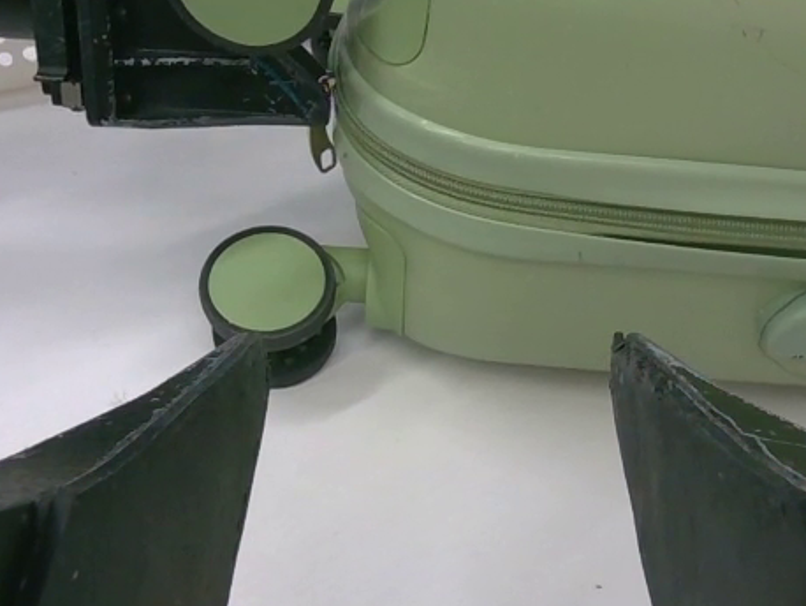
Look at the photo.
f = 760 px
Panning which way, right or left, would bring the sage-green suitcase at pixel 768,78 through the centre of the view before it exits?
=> Right
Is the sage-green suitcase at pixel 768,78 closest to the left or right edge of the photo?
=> Right
